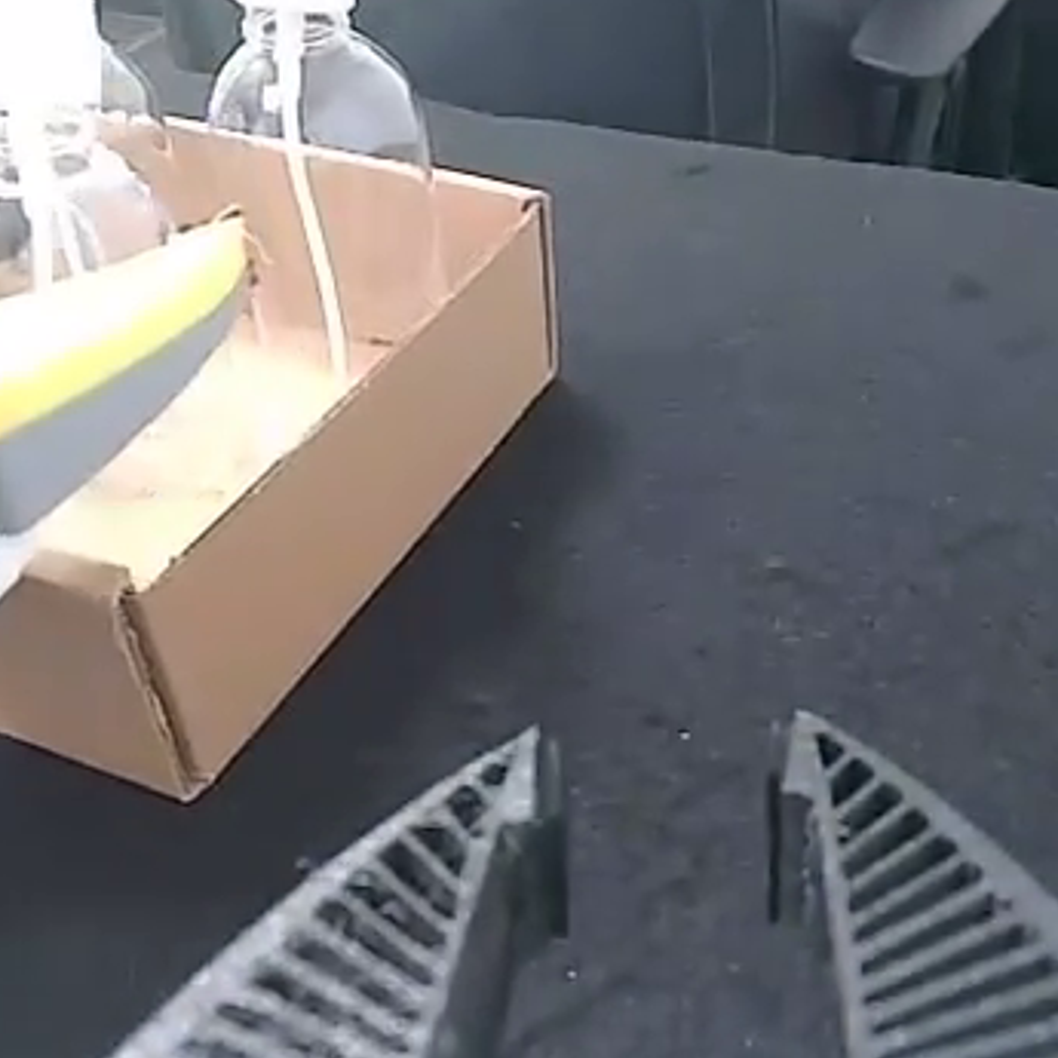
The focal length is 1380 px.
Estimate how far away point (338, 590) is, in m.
0.264
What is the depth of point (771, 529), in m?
0.300
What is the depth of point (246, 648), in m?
0.247
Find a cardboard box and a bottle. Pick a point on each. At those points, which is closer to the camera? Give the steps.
Cardboard box: at (182, 593), depth ≈ 22.1 cm
Bottle: at (305, 84), depth ≈ 25.3 cm
Compare the depths: 22.1 < 25.3
Answer: cardboard box
